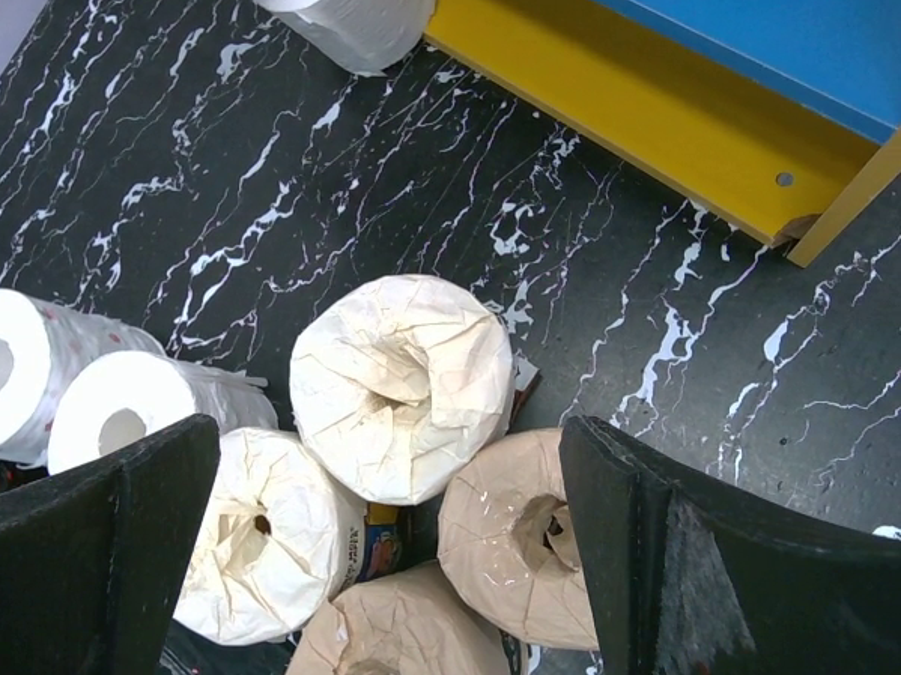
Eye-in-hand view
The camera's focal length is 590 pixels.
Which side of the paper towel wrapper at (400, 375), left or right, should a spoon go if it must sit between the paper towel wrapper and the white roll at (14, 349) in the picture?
left

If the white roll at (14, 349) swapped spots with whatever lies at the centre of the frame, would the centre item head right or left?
left

